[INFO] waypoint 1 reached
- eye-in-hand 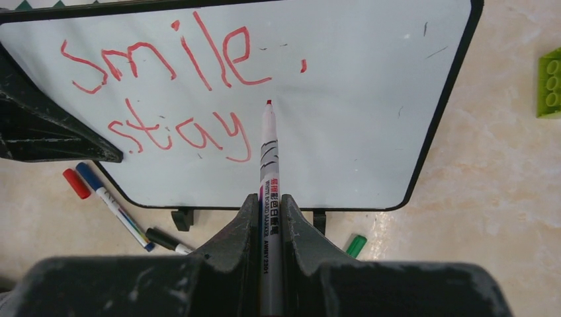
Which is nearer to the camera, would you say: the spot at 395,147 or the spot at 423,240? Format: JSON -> {"result": "spot at 395,147"}
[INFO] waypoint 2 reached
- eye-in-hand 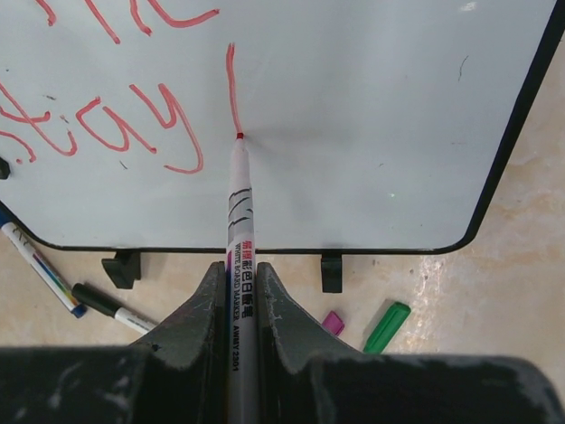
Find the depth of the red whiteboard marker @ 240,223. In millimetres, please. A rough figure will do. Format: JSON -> {"result_mm": 140}
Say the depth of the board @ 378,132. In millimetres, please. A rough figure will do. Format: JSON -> {"result_mm": 172}
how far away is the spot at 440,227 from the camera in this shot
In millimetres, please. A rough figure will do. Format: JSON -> {"result_mm": 218}
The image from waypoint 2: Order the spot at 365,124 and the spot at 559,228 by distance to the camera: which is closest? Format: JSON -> {"result": "spot at 365,124"}
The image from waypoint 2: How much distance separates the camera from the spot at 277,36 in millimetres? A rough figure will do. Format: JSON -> {"result_mm": 141}
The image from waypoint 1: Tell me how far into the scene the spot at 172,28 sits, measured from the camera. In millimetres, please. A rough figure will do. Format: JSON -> {"result_mm": 172}
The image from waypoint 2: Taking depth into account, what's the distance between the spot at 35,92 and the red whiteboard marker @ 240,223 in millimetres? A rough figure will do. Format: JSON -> {"result_mm": 118}
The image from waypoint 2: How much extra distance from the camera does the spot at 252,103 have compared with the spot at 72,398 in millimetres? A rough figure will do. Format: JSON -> {"result_mm": 135}
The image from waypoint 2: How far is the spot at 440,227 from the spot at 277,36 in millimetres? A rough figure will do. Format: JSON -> {"result_mm": 137}
